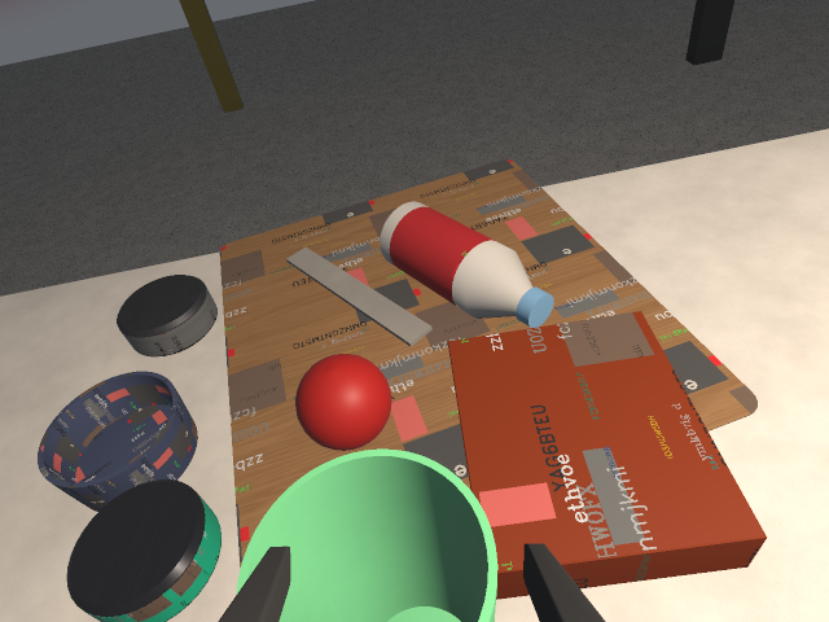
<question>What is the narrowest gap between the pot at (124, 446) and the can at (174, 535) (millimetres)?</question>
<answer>5</answer>
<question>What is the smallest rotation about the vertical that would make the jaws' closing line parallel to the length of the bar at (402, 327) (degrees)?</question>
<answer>48</answer>
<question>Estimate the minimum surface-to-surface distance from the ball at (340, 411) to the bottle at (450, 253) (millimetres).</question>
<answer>95</answer>
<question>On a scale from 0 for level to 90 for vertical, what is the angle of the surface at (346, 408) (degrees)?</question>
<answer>49</answer>
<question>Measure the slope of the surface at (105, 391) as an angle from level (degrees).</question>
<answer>85</answer>
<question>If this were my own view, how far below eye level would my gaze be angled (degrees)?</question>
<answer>42</answer>
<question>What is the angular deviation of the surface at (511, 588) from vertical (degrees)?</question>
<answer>0</answer>
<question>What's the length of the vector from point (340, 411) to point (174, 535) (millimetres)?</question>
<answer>124</answer>
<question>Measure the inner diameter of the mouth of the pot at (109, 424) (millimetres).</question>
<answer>93</answer>
